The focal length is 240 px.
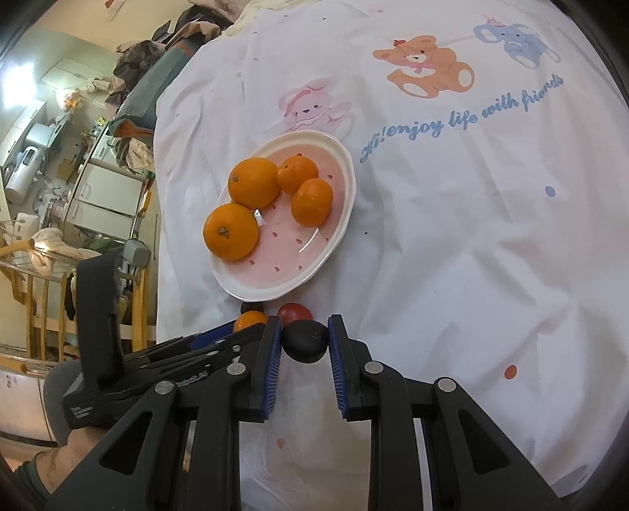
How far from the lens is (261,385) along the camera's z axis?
71mm

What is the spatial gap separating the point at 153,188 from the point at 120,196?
16.62 inches

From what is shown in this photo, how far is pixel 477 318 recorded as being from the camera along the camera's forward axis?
0.433 feet

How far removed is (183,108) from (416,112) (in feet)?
1.659

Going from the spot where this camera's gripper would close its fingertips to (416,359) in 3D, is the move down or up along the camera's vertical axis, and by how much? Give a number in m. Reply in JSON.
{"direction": "down", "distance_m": 0.029}

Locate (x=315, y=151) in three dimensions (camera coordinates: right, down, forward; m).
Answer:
(0.010, -0.120, 0.246)

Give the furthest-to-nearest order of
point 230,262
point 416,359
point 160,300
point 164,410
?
point 160,300 > point 230,262 > point 416,359 > point 164,410

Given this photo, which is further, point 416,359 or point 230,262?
point 230,262

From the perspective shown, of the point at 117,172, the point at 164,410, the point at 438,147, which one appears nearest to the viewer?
the point at 164,410

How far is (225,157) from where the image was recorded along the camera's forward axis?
33.9 centimetres

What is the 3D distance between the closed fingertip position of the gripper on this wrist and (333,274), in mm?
90

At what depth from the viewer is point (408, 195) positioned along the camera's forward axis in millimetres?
170

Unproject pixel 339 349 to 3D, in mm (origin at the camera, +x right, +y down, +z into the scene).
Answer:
(13, 34, 89)

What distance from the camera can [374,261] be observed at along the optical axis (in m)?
0.190

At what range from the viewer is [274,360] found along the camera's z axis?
91 mm

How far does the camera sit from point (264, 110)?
31.9cm

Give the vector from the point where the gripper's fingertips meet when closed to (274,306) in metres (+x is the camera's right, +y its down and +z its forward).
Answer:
(-0.032, 0.007, 0.108)

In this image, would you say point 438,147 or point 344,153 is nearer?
point 438,147

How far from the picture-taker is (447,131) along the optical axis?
0.556 ft

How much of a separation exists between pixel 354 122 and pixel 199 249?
0.847ft

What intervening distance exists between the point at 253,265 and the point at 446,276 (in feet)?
0.646

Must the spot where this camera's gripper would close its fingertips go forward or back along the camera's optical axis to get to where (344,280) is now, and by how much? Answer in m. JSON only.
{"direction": "forward", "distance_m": 0.074}

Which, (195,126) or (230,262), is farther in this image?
(195,126)

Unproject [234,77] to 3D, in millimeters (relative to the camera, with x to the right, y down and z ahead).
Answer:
(-160, -412, 409)

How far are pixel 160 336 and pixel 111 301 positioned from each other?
0.252m

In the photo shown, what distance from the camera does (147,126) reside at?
405 millimetres

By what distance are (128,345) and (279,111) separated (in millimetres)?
1713
